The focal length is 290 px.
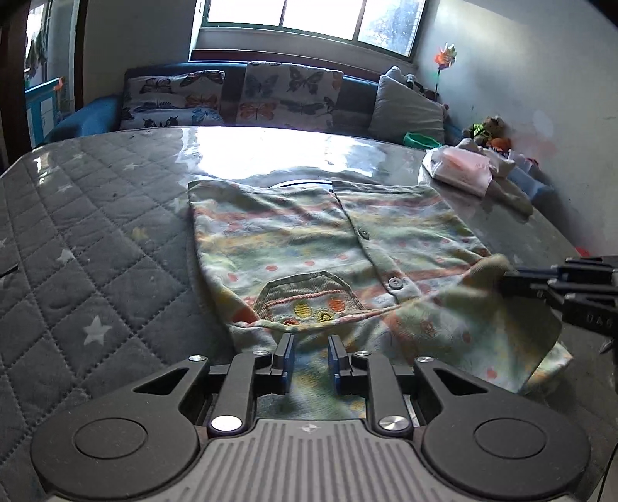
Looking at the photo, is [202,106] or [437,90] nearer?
[202,106]

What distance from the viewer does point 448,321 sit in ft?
0.643

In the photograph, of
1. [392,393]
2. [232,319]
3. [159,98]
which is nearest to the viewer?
[392,393]

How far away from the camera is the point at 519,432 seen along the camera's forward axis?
0.046 meters

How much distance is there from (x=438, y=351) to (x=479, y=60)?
2544 mm

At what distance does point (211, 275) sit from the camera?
19.6 cm

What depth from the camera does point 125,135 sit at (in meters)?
0.407

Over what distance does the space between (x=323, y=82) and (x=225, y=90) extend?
1.995 ft

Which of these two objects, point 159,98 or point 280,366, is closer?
point 280,366

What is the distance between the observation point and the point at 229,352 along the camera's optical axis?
0.172 m

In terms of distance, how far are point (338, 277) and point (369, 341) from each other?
2.88 inches

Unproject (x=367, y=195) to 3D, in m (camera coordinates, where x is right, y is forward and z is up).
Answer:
(0.074, 0.362, 0.100)

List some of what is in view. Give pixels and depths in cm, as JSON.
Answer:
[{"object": "embroidered pocket", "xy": [309, 298], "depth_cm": 21.4}]

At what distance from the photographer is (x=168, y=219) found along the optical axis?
255mm

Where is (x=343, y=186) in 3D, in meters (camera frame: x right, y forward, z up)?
(0.043, 0.369, 0.113)

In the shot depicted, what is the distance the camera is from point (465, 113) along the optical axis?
1.842m

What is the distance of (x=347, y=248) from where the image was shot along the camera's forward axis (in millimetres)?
274

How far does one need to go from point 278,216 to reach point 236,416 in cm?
24.5
